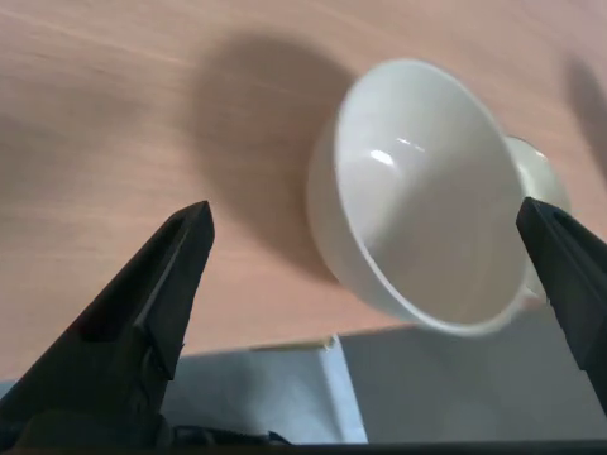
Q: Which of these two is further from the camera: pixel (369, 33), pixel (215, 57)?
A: pixel (369, 33)
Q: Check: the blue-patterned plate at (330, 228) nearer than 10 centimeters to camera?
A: Not in the image.
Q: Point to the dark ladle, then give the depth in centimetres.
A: No dark ladle in view.
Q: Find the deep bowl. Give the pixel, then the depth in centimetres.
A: (421, 247), 26 centimeters
